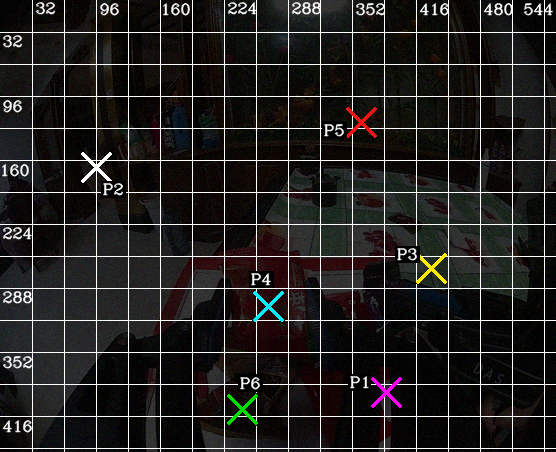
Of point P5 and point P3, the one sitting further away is point P5.
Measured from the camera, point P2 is 3010 mm away.
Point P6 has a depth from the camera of 109 mm.
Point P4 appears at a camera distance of 112 mm.
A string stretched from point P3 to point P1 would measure 220 mm.
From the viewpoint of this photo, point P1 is 133 mm away.
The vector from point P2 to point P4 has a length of 4524 mm.
